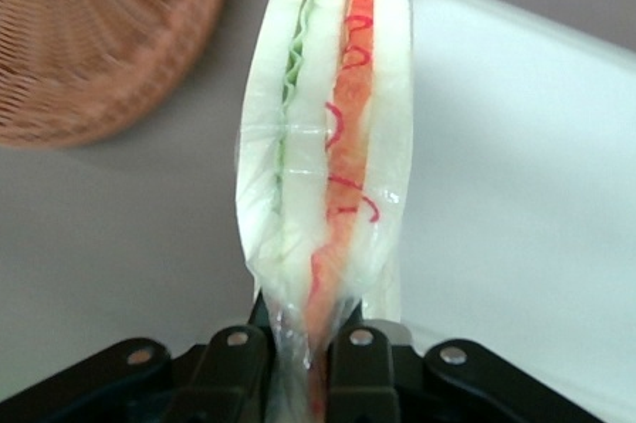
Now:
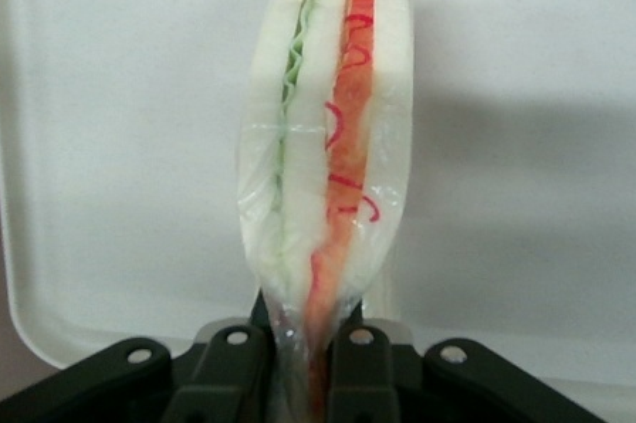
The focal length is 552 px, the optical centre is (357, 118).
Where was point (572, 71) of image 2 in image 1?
out of view
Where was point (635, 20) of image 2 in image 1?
out of view
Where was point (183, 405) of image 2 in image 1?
on the gripper
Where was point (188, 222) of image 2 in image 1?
[419, 244]
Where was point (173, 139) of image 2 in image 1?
[433, 194]
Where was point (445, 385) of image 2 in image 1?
on the gripper
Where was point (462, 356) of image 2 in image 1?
on the gripper
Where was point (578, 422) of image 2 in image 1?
on the gripper
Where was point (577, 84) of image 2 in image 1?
out of view
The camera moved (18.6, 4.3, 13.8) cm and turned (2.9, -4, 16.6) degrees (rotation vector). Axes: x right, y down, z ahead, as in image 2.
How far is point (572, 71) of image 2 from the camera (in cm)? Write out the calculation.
Match in image 1: out of view, so can't triangulate
Depth by eye: about 23.5 cm
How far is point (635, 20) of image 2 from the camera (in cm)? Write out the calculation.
Match in image 1: out of view, so can't triangulate
Depth by eye: about 22.9 cm
